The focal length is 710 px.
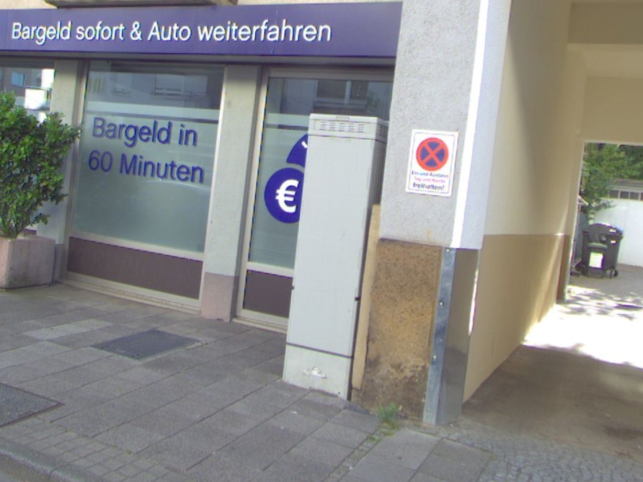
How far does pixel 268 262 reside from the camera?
271 inches

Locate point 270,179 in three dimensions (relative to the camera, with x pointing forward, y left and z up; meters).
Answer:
(6.99, 0.51, 0.59)

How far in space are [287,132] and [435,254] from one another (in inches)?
101

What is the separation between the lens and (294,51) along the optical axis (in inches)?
239

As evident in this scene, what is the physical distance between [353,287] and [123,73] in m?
5.14

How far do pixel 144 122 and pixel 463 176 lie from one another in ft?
17.4

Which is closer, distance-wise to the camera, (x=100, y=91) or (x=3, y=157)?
(x=3, y=157)

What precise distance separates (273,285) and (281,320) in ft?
1.09

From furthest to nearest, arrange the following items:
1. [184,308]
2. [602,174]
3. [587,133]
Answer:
[602,174] → [587,133] → [184,308]

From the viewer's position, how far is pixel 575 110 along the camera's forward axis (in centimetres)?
1205

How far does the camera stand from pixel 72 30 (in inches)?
276

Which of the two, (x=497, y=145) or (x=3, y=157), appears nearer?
(x=497, y=145)

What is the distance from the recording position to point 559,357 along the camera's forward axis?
7.95 m

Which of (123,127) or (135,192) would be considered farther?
(123,127)

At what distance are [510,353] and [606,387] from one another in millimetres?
1011

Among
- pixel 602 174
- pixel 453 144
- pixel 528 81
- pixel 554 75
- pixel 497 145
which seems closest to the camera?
pixel 453 144

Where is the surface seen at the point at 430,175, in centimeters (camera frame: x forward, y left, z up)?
(473, -70, 41)

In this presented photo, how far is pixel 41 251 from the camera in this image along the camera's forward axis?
720 centimetres

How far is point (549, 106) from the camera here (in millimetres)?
8447

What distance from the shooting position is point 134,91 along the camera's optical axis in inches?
341

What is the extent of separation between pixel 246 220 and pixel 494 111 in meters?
2.83

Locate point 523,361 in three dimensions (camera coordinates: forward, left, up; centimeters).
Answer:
(741, -199, -114)

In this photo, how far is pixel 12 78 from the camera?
1049 centimetres
